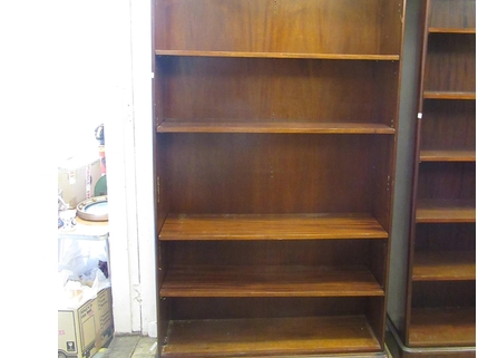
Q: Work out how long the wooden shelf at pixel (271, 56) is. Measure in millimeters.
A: Roughly 1019 millimeters at its longest.
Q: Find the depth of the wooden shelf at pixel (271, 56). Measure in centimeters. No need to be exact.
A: Close to 190 centimeters.
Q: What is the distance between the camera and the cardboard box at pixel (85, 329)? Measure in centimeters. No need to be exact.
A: Approximately 212 centimeters.
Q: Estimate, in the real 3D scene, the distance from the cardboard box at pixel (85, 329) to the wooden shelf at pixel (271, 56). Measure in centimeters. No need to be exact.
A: About 152 centimeters apart.
